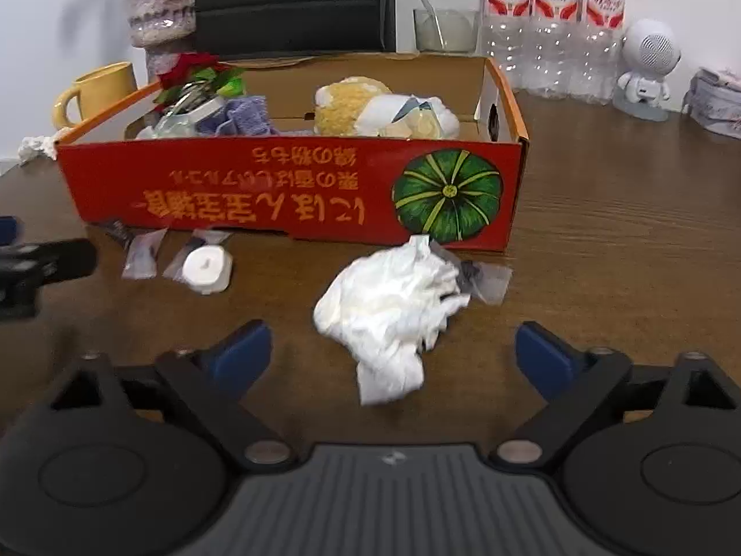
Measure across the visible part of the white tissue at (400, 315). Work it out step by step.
Physical size ≈ 5.7 cm
Opposite edges: (347, 347), (457, 282)
Apparent size = √((457 - 347)² + (347 - 282)²) = 128 px
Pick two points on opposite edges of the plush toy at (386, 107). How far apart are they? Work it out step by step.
Physical size ≈ 10.9 cm
Opposite edges: (315, 105), (449, 109)
Apparent size = √((449 - 315)² + (109 - 105)²) = 134 px
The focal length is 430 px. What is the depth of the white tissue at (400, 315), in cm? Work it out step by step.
Depth = focal length · physical size / apparent size = 430 · 5.7 / 128 = 19.1 cm
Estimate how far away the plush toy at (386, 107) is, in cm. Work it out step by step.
Depth = focal length · physical size / apparent size = 430 · 10.9 / 134 = 35.0 cm
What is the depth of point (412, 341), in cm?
17.1
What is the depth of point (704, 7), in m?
0.447
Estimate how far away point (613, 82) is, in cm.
51.5
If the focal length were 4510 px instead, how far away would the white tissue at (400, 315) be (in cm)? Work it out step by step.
Depth = focal length · physical size / apparent size = 4510 · 5.7 / 128 = 200.8 cm
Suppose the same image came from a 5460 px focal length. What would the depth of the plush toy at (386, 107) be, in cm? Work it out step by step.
Depth = focal length · physical size / apparent size = 5460 · 10.9 / 134 = 444.1 cm
